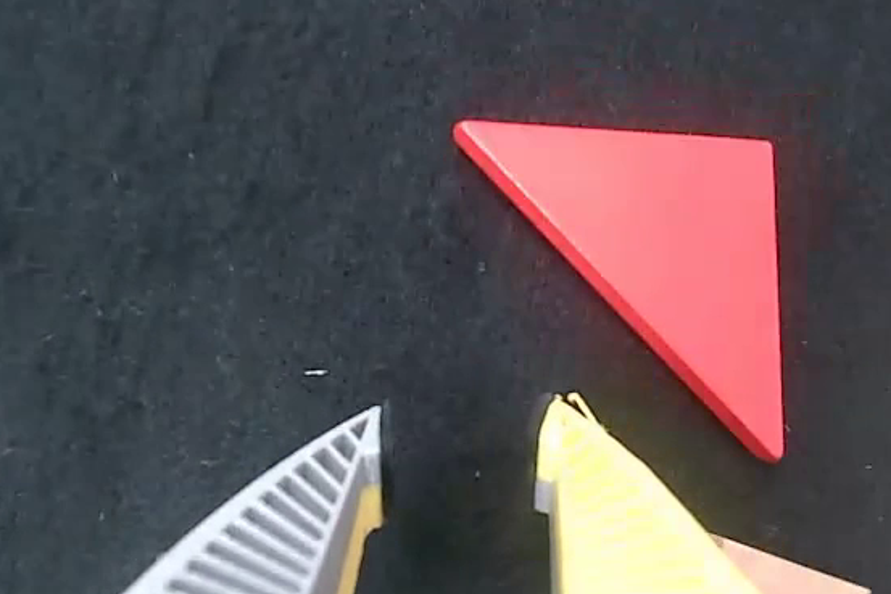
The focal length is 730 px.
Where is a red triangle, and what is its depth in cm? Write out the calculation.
Pixel: (656, 250)
Opposite edges: (606, 302), (771, 143)
Apparent size = sqrt((771 - 606)**2 + (302 - 143)**2) = 229 px
Physical size ~ 5.1 cm
Depth = focal length * physical size / apparent size = 730 * 5.1 / 229 = 16.3 cm
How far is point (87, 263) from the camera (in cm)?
14.6
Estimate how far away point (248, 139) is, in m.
0.15
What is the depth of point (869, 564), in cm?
15.7
